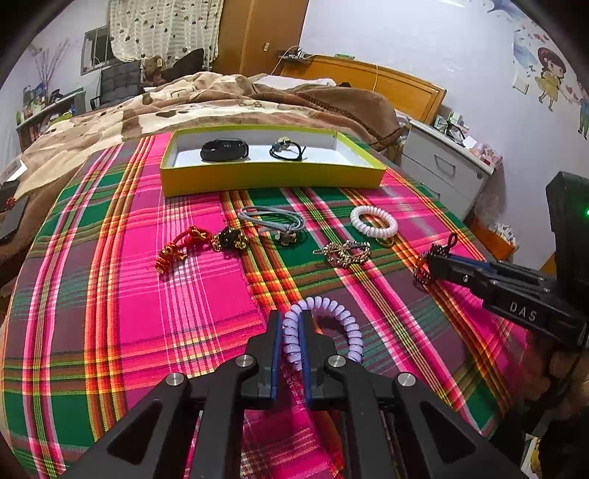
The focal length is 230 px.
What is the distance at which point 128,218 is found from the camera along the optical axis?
0.176 m

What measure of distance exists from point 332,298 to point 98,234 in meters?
0.219

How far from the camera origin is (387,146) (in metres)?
0.761

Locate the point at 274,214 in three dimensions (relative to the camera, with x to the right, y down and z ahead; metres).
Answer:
(-0.017, -0.040, 0.211)

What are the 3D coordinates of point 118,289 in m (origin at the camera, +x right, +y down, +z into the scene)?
(-0.125, 0.023, 0.127)

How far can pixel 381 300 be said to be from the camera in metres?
0.164

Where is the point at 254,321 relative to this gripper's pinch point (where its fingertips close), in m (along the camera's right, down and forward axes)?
(-0.023, 0.005, 0.005)

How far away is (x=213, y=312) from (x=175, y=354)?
0.037 meters

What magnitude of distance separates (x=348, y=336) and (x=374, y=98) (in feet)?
3.306

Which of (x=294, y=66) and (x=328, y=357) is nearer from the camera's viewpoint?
(x=328, y=357)

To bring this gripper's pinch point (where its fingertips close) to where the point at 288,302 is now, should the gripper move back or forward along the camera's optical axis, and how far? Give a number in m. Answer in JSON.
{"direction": "forward", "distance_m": 0.020}

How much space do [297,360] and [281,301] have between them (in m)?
0.046

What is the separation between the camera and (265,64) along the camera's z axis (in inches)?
57.42

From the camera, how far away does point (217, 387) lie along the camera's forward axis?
0.063 m

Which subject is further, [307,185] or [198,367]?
[307,185]

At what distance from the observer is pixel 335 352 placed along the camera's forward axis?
86 mm

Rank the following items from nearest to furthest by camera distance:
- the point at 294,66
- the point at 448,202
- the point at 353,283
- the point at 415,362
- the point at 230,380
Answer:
the point at 230,380 → the point at 415,362 → the point at 353,283 → the point at 448,202 → the point at 294,66

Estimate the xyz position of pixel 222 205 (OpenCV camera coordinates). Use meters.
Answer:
(-0.068, -0.050, 0.209)

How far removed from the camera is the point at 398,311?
0.159 metres

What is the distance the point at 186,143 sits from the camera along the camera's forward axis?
288mm

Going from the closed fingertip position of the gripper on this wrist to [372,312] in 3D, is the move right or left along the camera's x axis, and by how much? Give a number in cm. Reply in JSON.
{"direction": "right", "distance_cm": 5.9}

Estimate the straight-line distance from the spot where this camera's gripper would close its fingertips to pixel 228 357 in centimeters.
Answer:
4.4

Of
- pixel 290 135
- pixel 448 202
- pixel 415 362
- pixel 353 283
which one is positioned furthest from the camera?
pixel 448 202

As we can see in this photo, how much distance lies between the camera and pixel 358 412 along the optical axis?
0.053 meters

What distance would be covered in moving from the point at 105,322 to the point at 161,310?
4.5cm

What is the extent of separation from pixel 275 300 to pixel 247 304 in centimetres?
1.9

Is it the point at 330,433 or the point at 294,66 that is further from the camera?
the point at 294,66
